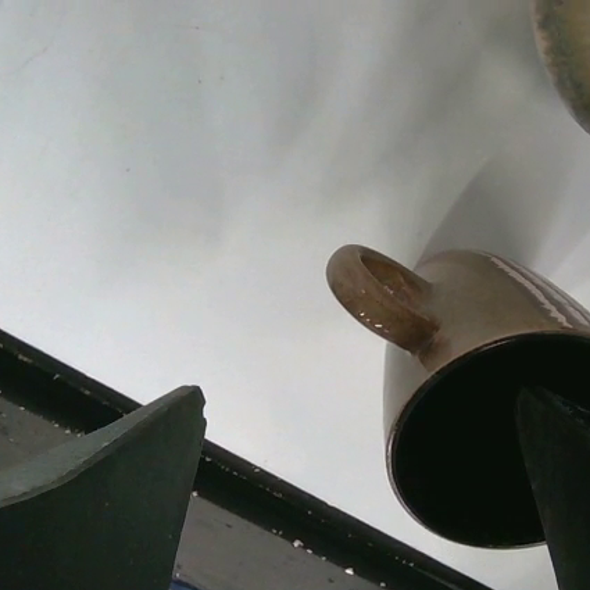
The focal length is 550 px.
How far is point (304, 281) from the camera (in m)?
0.196
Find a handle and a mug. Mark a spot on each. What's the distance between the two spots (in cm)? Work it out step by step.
Handle: pixel (381, 292), depth ≈ 11.8 cm
Mug: pixel (479, 329), depth ≈ 11.9 cm
Gap across the image ≈ 2.3 cm
Depth gap = 11.9 − 11.8 = 0.1 cm
Total distance = √(gap across the image² + depth gap²) = √(2.3² + 0.1²) = 2.3 cm
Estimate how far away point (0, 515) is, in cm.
6.7
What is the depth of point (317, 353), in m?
0.211
